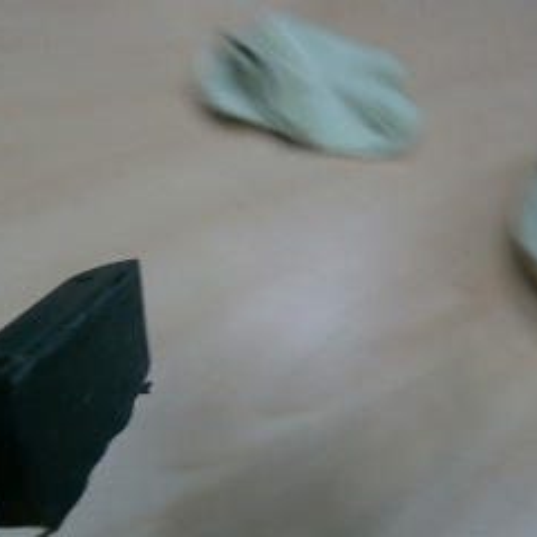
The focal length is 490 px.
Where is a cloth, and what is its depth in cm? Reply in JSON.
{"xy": [291, 79], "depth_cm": 22.9}
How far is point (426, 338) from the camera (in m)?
0.165
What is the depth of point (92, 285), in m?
0.079
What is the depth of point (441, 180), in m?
0.229
